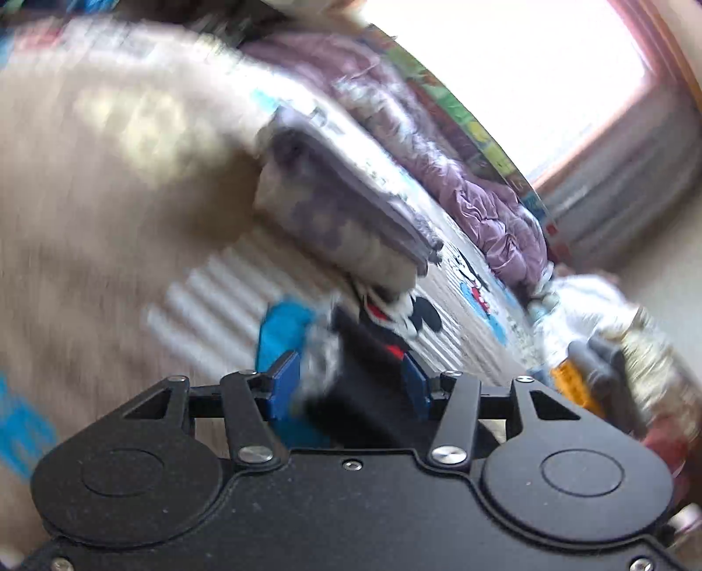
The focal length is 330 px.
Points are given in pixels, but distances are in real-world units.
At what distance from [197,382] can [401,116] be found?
133.0cm

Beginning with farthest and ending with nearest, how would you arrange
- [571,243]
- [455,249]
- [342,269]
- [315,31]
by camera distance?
[571,243] → [315,31] → [455,249] → [342,269]

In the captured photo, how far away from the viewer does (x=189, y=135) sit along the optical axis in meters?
0.281

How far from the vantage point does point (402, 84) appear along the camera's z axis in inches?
51.68

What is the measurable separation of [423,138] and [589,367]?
3.753 ft

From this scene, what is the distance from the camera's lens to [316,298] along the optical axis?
27.8 centimetres

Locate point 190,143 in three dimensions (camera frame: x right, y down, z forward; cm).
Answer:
(-16.1, -13.7, 27.3)

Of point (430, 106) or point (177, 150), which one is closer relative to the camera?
point (177, 150)

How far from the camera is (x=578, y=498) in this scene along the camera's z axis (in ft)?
0.130

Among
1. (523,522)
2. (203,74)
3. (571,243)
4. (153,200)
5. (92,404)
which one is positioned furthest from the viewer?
(571,243)

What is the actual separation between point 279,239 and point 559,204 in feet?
5.991

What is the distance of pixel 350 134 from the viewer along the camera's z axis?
89.2 centimetres

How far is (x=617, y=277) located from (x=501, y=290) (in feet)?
4.073

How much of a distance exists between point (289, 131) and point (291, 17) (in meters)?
1.656

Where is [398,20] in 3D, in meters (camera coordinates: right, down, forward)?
(0.236, -1.372, 1.293)

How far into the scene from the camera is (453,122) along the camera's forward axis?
1.459 meters

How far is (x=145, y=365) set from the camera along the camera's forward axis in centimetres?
13.1

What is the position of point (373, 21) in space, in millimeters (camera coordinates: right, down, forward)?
(107, -1367, 1306)

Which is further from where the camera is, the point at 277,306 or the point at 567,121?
the point at 567,121

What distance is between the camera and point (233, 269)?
222mm

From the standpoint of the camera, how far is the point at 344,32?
51.11 inches

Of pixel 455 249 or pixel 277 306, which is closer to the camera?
pixel 277 306

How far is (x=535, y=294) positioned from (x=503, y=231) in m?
0.328
